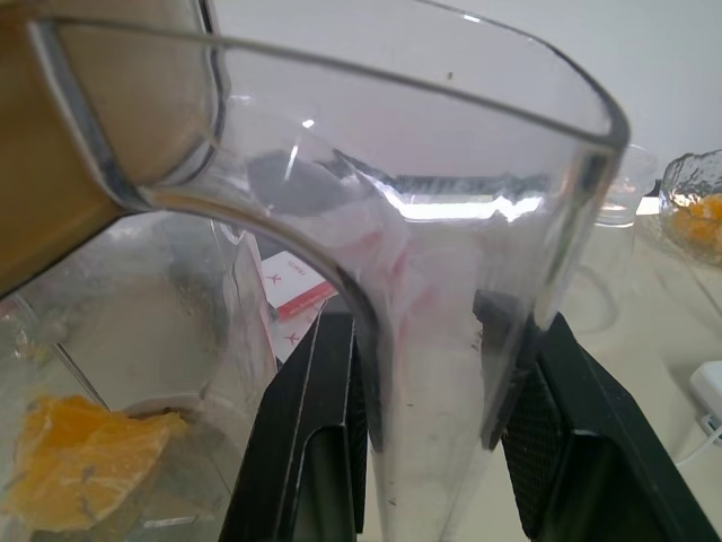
- How far does point [564, 339] lie from the point of view of this shot? Give it in millimeters. A rough figure will do. Number only.
= 75
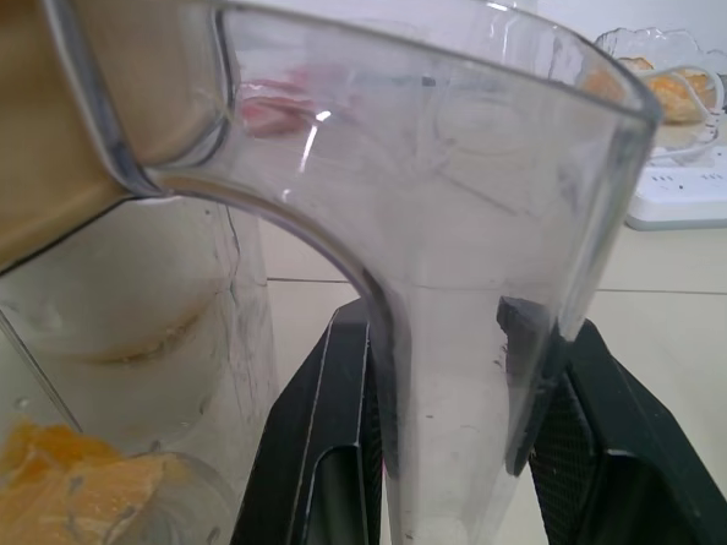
- How far does point [639, 388] lie from the point of view of this shot? Give it in millimeters. A rough figure will do. Number only.
= 67
